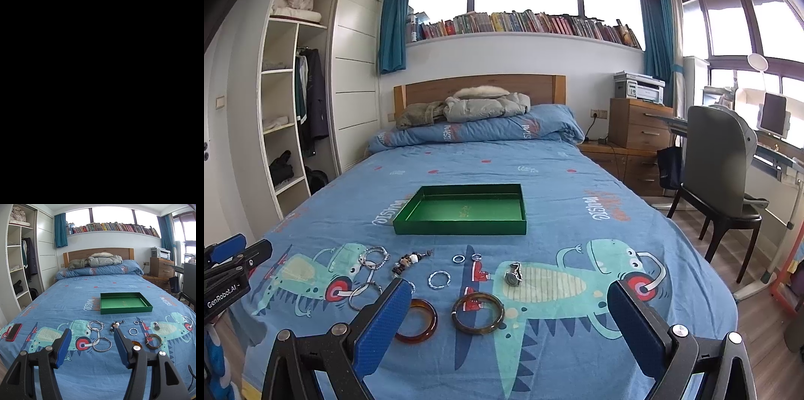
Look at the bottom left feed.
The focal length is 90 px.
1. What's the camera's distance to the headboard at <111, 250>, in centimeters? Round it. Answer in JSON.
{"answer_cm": 177}
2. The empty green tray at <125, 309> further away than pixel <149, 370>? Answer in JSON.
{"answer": true}
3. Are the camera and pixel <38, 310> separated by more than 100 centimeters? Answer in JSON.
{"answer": false}
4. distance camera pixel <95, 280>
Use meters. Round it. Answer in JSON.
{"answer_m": 1.20}
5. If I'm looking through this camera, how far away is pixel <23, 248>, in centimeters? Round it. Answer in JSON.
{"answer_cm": 93}
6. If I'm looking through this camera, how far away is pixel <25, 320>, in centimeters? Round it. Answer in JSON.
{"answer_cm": 48}
